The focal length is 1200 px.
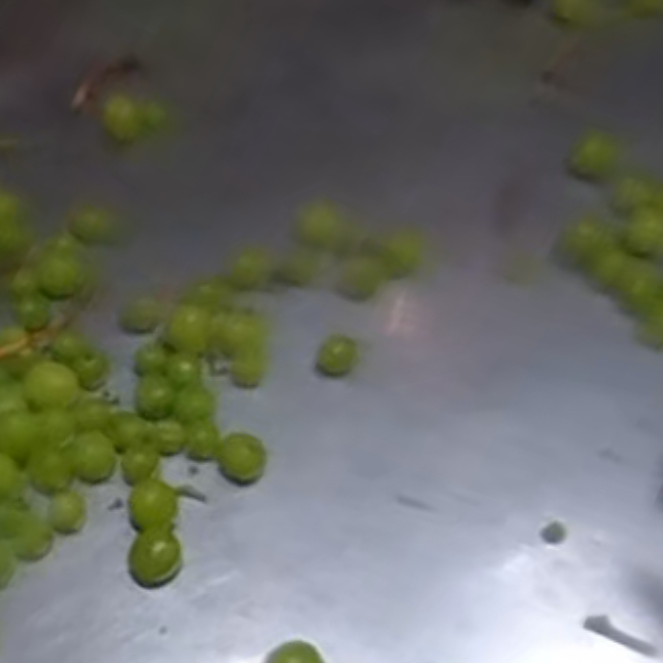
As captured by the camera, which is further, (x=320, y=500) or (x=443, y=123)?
(x=443, y=123)

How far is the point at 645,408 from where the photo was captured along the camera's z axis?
0.672 meters

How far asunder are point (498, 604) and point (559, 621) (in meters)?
0.031

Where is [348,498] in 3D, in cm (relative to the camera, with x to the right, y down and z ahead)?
(0.9, 8.9, 64.1)

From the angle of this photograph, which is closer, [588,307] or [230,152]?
[588,307]

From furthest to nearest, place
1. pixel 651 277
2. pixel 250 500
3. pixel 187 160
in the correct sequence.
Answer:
pixel 187 160, pixel 651 277, pixel 250 500

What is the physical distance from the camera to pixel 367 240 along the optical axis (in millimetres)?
731

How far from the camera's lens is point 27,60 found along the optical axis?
0.829m

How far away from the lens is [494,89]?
2.616ft

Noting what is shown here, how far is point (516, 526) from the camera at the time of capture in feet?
2.075

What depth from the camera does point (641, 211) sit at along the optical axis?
0.725 meters

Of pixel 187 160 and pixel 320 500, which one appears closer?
pixel 320 500

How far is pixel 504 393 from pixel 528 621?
0.438 feet

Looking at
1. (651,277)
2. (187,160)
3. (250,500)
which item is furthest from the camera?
(187,160)

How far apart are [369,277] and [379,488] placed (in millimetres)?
144

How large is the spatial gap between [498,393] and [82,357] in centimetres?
23.5

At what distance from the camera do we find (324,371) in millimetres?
687

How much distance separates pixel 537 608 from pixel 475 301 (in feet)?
0.632

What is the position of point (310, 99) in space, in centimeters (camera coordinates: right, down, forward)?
(-1.5, -15.0, 80.1)

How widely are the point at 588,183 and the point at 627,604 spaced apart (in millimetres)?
263

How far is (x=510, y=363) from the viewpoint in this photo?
0.690m

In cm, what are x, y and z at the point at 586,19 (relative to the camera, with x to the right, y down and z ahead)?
(16.4, -20.1, 82.7)

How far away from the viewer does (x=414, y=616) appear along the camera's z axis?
0.606m
